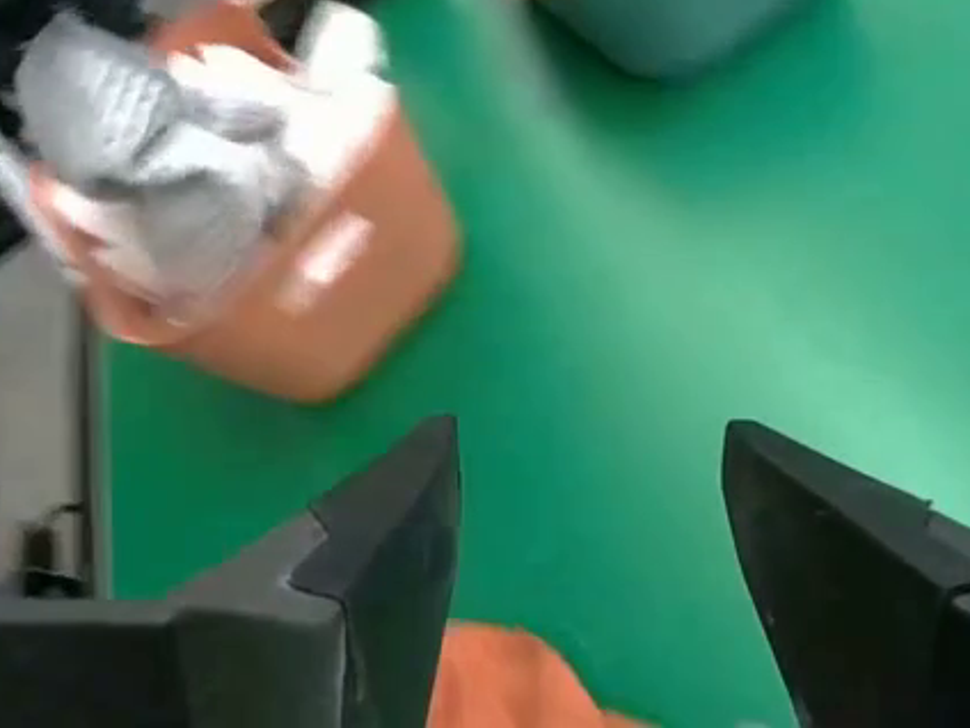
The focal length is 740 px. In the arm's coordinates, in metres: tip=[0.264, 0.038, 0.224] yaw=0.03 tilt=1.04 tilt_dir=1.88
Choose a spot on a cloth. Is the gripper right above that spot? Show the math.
Cloth: at (506, 685)
Going straight down, the gripper lands at: (810, 687)
Gap right in the image ≈ -0.113 m
Gap up in the image ≈ 0.005 m
Image right, in the arm's axes = (cos(yaw), sin(yaw)) = (cos(0.03), sin(0.03)) = (1.000, 0.030)
Image up, in the arm's axes = (-sin(yaw), cos(yaw)) = (-0.030, 1.000)
Move = gap right × image right + gap up × image up = -0.113 × (1.000, 0.030) + 0.005 × (-0.030, 1.000) = (-0.113, 0.002) m
New position = tip + move = (0.264, 0.038) + (-0.113, 0.002) = (0.151, 0.040) m
Distance to move = √((-0.113)² + 0.002²) = 0.113 m
Lined up (within 0.02 m)? 0.113 ≥ 0.02, so no
